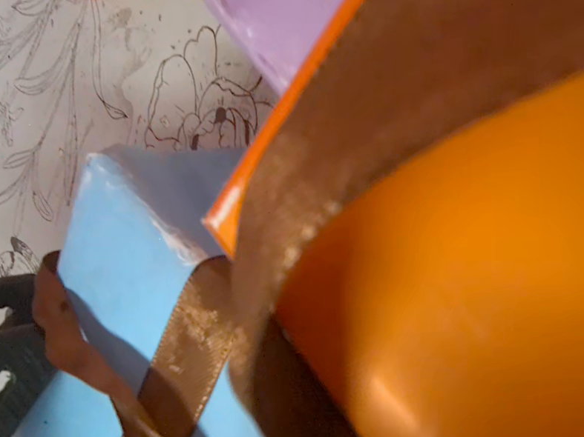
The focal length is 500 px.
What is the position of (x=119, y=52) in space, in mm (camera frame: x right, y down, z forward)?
(-91, -80, 271)

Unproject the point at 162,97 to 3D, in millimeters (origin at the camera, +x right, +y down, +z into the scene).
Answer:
(-64, -54, 251)

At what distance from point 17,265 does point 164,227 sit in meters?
0.262

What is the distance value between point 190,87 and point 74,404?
141mm

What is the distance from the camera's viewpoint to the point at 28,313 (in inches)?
7.62

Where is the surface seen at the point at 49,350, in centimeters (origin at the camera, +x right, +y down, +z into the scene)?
(-7.6, 3.9, 15.2)

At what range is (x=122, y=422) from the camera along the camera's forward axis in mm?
135

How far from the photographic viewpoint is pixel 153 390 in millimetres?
132

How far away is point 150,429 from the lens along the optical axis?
0.123 meters

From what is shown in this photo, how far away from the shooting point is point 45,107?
31.5cm

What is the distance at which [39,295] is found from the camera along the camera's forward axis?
0.552 ft

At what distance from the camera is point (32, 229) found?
1.075 feet

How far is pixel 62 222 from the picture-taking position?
305 mm

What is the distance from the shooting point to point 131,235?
13.8 centimetres

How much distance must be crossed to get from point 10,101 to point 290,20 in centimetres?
30.2
